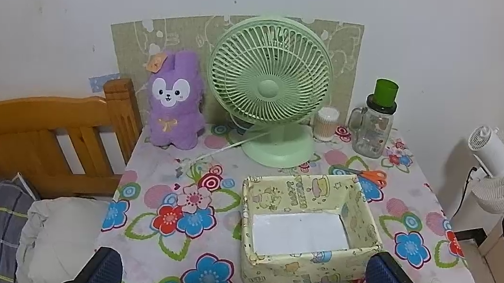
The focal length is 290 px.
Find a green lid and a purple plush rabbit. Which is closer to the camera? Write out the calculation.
Green lid: at (385, 89), depth ≈ 55.4 cm
Purple plush rabbit: at (176, 87), depth ≈ 61.9 cm
Depths: 55.4 < 61.9
Answer: green lid
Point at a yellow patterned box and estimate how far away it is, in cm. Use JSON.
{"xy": [301, 197], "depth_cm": 49.7}
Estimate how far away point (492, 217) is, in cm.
111.5
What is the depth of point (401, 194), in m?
0.57
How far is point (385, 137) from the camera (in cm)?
61.4
